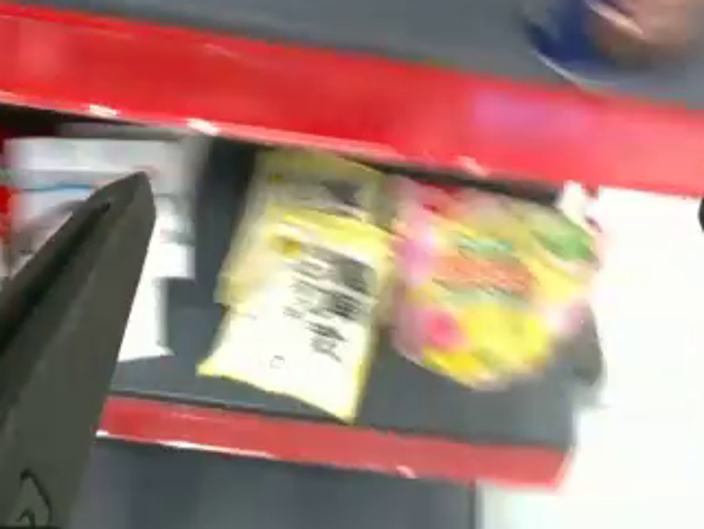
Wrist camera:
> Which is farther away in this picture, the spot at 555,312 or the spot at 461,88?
The spot at 555,312
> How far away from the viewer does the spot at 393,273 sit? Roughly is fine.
636 millimeters
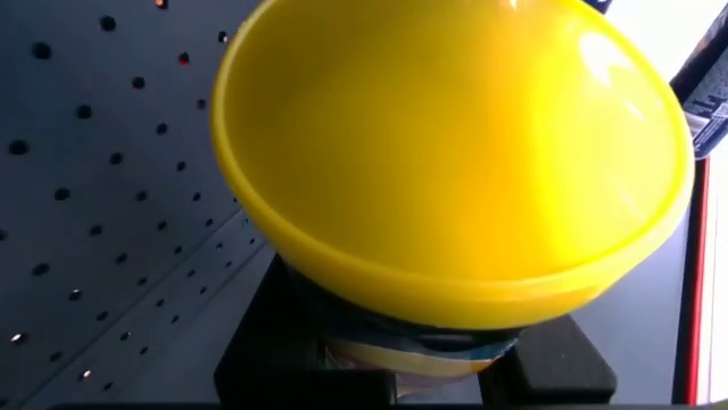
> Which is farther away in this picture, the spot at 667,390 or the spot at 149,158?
The spot at 667,390
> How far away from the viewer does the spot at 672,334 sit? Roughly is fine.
235 millimeters
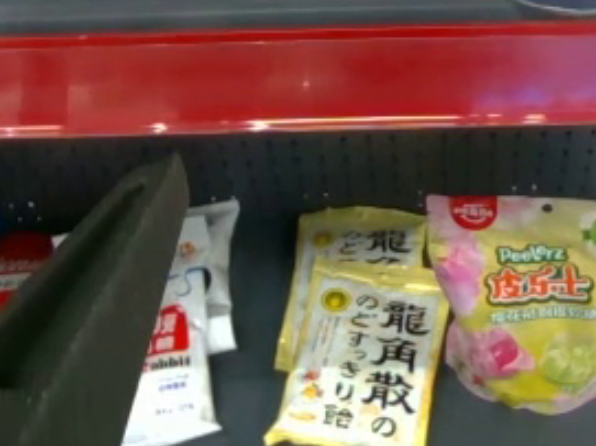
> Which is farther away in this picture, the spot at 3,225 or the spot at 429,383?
The spot at 3,225
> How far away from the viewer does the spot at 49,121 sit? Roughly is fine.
300 millimeters
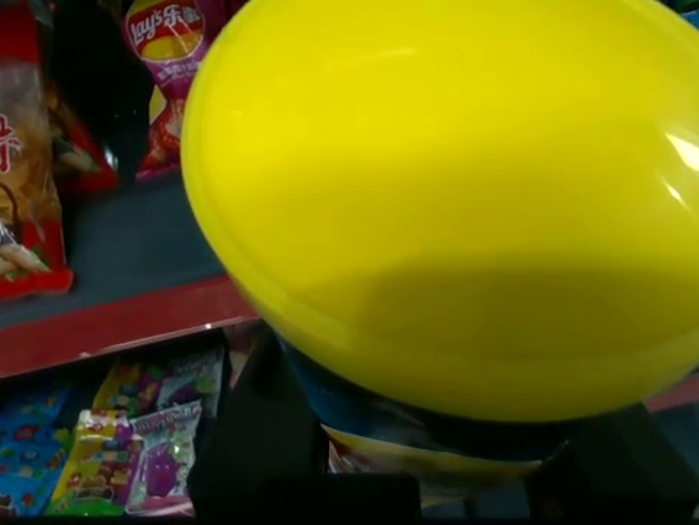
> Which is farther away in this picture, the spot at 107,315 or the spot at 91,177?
The spot at 91,177
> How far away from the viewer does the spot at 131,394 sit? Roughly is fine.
790 millimeters
